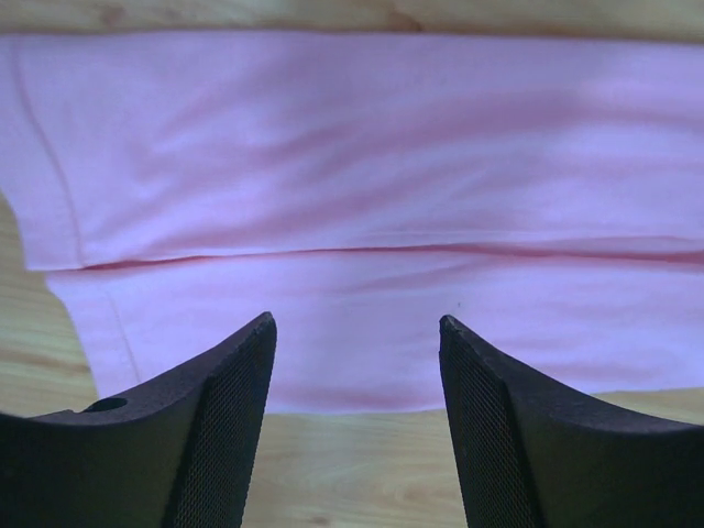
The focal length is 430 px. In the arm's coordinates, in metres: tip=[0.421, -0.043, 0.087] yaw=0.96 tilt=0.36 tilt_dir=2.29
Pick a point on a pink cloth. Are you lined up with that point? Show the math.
Pink cloth: pixel (363, 187)
Where the gripper would land: (343, 235)
Error right in the picture: about 0.010 m
Error up in the picture: about 0.024 m
Picture right, in the arm's axes = (cos(yaw), sin(yaw)) = (cos(0.96), sin(0.96)) = (0.574, 0.819)
Picture up, in the arm's axes = (-sin(yaw), cos(yaw)) = (-0.819, 0.574)
Move = error right * picture right + error up * picture up = 0.010 * (0.574, 0.819) + 0.024 * (-0.819, 0.574) = (-0.014, 0.022) m
Target = tip + move = (0.421, -0.043) + (-0.014, 0.022) = (0.407, -0.021) m
Length of the move = sqrt((-0.014)^2 + 0.022^2) = 0.026 m
Lined up (within 0.02 m)? 0.026 >= 0.02, so no
